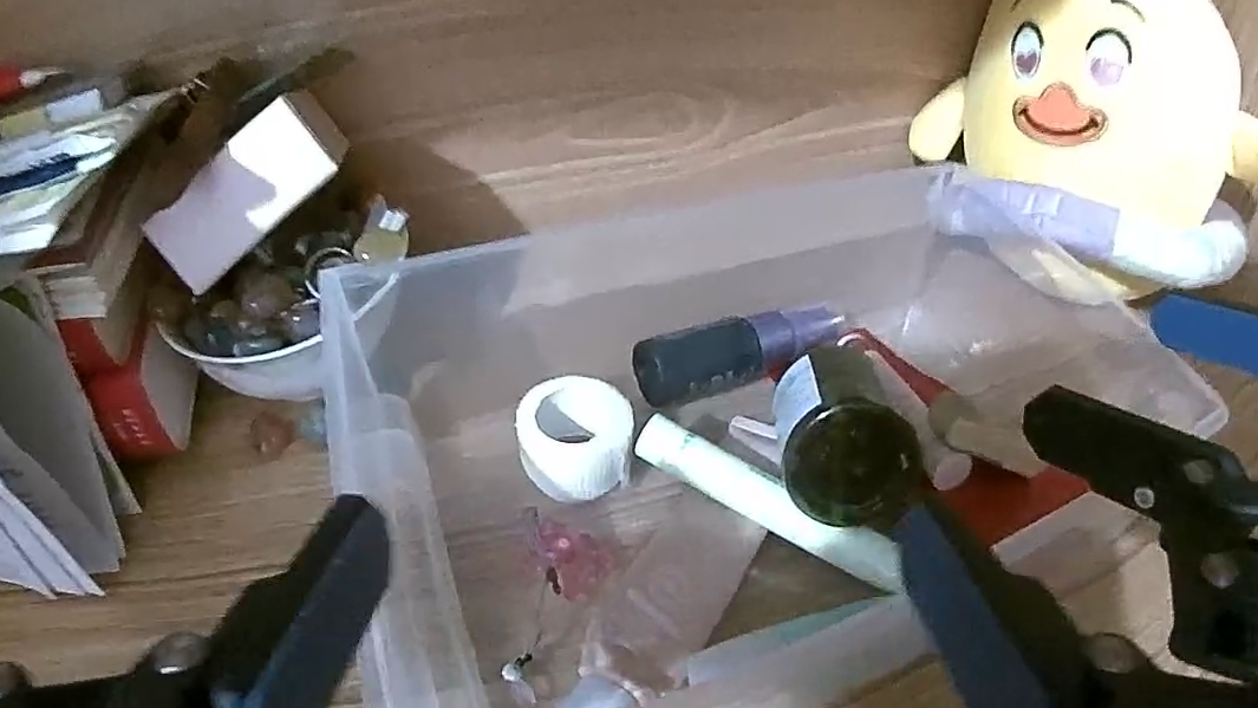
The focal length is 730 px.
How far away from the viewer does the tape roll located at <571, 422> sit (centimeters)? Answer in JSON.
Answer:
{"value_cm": 24.7}
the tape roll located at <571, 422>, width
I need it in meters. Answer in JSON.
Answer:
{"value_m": 0.038}
